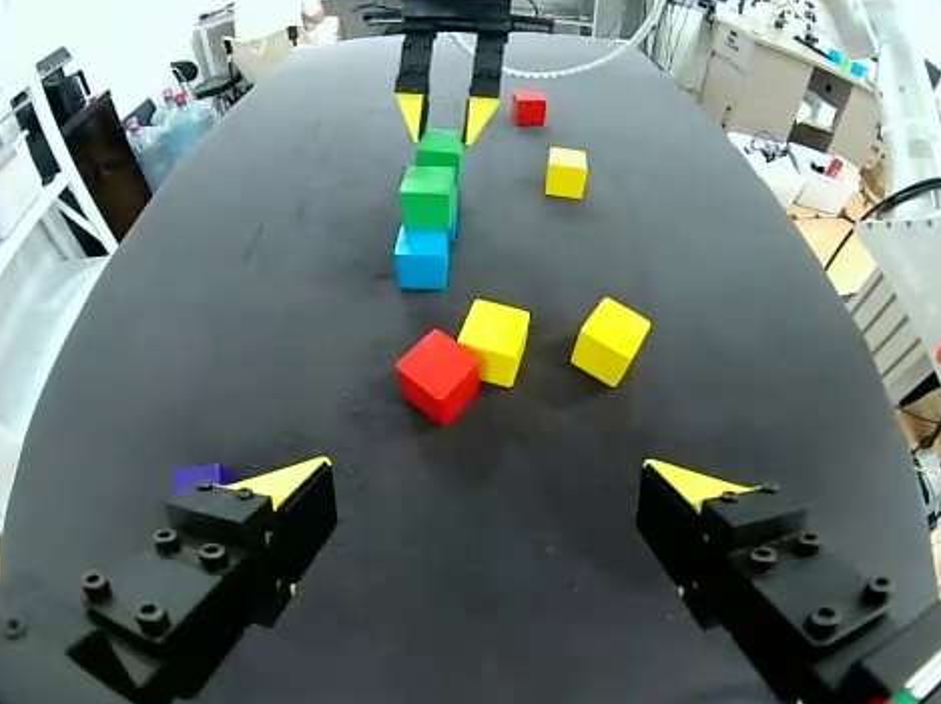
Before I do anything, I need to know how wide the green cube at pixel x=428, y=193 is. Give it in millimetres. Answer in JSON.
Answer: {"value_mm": 33}
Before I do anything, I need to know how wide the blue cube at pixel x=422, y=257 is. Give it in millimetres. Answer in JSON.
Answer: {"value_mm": 31}
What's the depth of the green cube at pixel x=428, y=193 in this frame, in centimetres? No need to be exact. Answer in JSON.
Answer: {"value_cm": 24}
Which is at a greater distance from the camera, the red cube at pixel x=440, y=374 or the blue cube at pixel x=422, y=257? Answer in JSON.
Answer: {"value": "blue cube"}
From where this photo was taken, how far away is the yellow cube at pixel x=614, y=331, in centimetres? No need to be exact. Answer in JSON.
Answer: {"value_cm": 21}
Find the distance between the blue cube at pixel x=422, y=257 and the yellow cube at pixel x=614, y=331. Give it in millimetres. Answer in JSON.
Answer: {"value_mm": 118}
